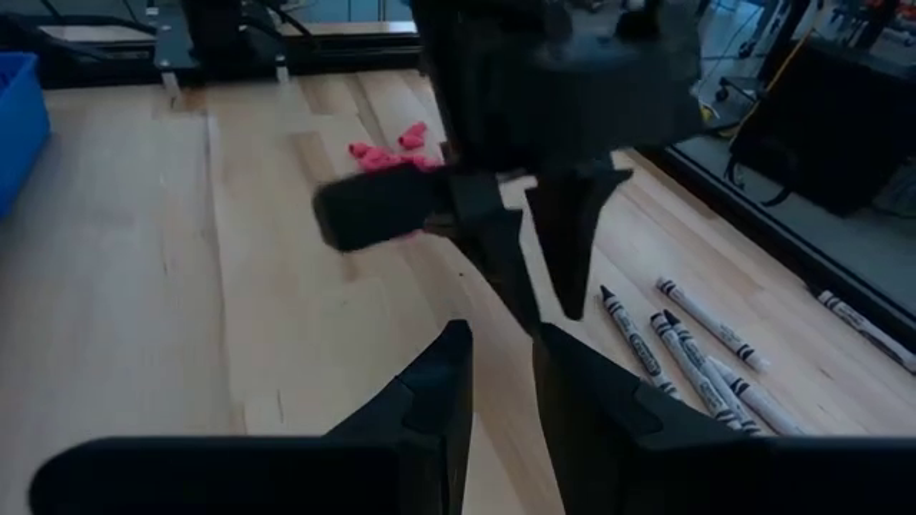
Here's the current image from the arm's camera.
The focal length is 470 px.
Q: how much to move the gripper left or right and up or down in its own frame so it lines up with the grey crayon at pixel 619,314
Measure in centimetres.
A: 8.5 cm to the right, 7.7 cm down
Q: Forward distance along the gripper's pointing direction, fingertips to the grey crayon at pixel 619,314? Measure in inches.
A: approximately 6.4 in
